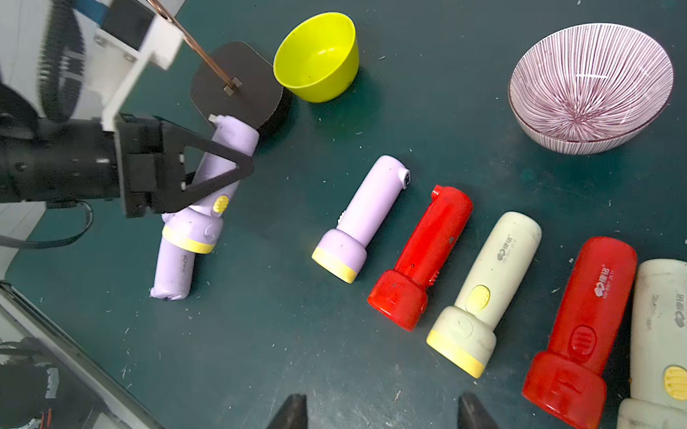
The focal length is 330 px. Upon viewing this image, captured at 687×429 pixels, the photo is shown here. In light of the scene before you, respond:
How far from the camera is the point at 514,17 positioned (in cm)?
37.1

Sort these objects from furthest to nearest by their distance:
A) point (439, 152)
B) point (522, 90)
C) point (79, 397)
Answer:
point (79, 397) → point (439, 152) → point (522, 90)

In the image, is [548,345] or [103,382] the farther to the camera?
[103,382]

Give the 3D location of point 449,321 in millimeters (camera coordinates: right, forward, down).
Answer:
(78, 236, 74)

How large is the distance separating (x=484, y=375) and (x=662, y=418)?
10.6 cm

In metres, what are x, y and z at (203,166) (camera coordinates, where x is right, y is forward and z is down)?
(-0.115, 0.293, -0.037)

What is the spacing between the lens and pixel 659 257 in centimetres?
22.7

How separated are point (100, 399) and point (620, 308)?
513 millimetres

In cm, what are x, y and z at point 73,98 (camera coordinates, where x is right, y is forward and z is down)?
(-17.3, 23.5, -7.0)

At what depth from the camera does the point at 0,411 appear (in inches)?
15.08

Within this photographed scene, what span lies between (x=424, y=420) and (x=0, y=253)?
74.0cm

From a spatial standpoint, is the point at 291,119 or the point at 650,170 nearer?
the point at 650,170

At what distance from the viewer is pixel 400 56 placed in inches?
16.56

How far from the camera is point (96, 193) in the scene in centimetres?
26.2

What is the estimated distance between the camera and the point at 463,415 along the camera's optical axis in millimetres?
80

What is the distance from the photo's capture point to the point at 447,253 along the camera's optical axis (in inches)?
10.98

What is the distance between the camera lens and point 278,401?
31.3 centimetres

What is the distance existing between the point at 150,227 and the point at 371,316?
1.163 ft

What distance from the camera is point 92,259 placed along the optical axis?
518 millimetres

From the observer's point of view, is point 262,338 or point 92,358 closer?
point 262,338

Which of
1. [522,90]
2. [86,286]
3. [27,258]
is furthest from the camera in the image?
[27,258]

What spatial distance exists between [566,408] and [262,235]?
0.32 metres

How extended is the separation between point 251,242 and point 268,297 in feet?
0.23
